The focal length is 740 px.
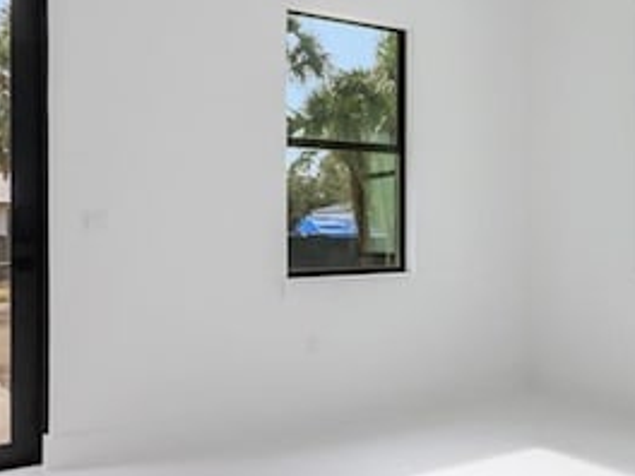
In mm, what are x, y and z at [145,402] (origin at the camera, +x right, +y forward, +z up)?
(-831, 3692, -815)

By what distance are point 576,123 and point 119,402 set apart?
123 inches

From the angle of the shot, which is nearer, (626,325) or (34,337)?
(34,337)

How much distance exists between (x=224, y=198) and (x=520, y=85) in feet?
7.33

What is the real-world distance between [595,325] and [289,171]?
2080 mm

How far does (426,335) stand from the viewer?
454 cm

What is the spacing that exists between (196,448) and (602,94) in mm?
3086

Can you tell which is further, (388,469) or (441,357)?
(441,357)

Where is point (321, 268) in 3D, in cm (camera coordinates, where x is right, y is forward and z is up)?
(3, 434, -18)

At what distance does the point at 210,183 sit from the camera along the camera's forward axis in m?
3.87

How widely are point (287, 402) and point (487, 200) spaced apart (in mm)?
1856

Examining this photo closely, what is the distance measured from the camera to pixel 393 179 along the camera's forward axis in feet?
15.0

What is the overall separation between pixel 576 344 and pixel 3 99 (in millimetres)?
3466

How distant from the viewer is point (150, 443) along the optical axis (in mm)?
3677

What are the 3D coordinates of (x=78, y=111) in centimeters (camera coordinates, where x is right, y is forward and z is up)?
(-109, 358, 57)

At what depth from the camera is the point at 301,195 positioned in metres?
4.26

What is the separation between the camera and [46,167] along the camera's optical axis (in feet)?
11.6

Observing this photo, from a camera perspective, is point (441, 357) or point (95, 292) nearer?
point (95, 292)

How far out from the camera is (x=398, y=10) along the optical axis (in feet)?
14.7

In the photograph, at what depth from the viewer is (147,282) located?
12.2ft

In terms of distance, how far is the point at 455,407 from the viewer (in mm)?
4550
